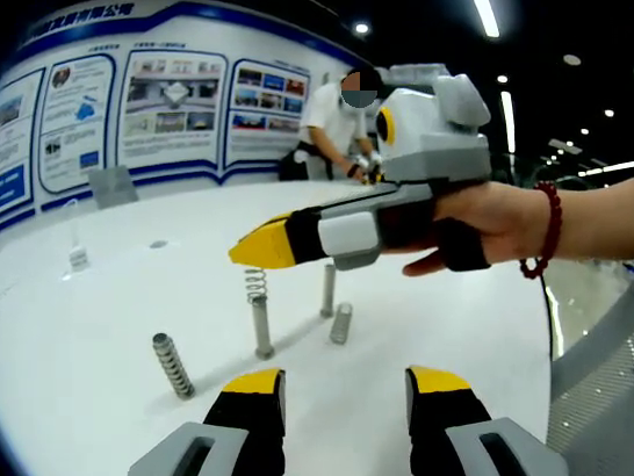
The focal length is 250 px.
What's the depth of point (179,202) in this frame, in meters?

0.769

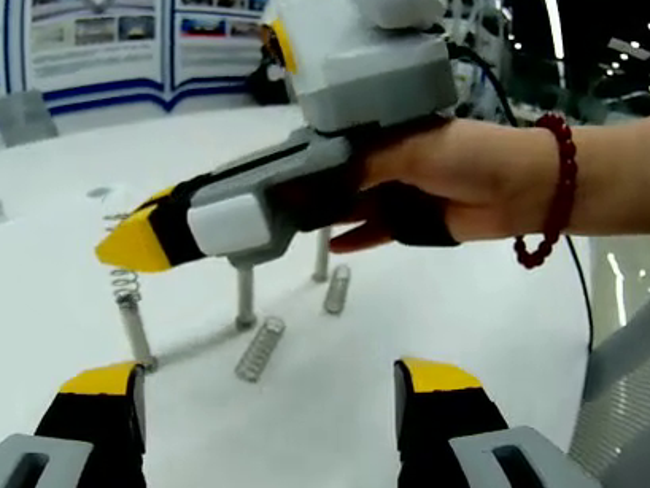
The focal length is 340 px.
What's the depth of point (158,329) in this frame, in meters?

0.224

